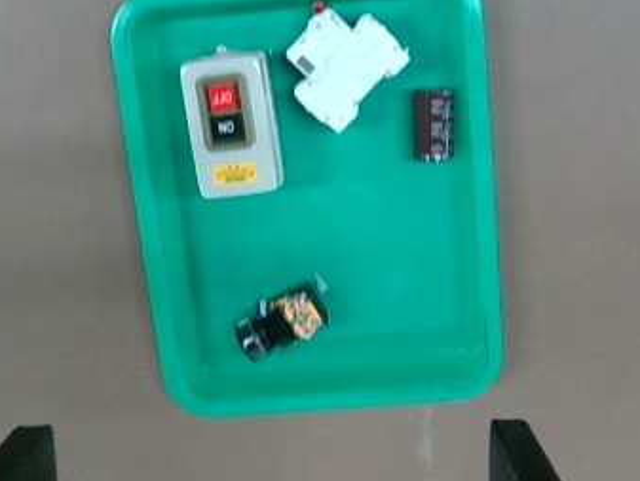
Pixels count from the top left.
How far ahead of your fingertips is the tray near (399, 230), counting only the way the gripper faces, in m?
Around 0.405 metres forward.
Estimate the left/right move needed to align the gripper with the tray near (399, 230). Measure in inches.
That's 2.7 inches to the right.
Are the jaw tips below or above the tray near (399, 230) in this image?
In the image, the jaw tips are below the tray near (399, 230).
